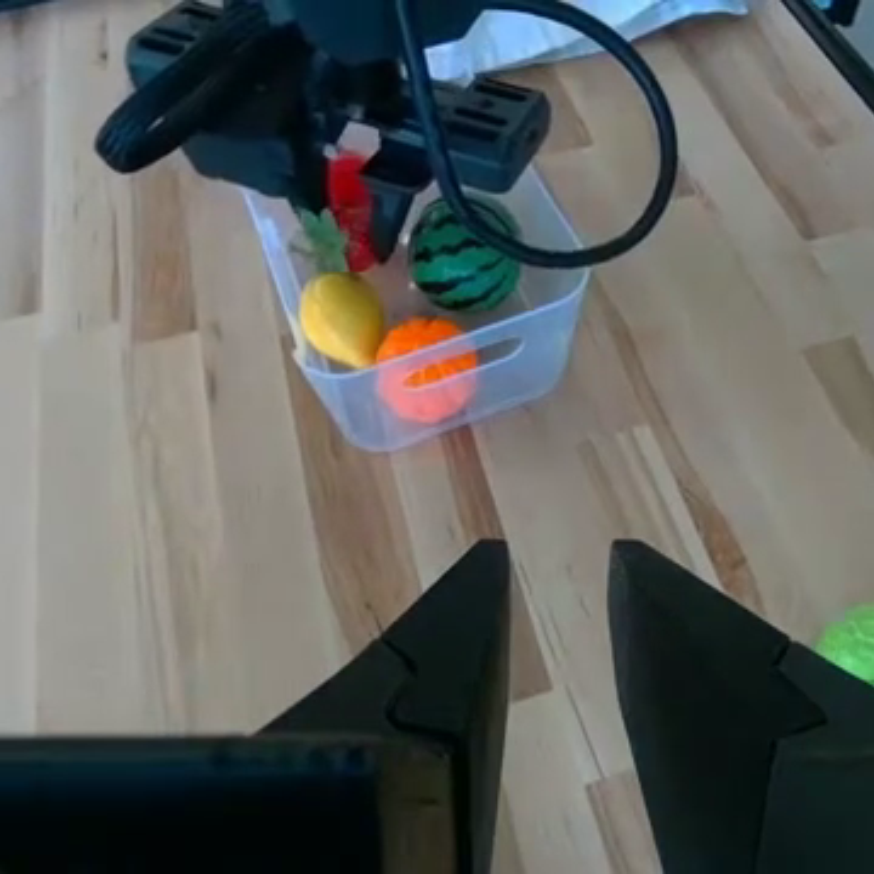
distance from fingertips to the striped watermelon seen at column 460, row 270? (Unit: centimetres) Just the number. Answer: 31.5
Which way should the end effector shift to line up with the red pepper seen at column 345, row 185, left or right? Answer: left
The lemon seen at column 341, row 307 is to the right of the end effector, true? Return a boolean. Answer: false
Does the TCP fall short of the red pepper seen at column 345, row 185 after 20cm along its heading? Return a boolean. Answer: true
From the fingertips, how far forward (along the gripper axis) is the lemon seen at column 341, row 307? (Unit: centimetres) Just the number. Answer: 29.0
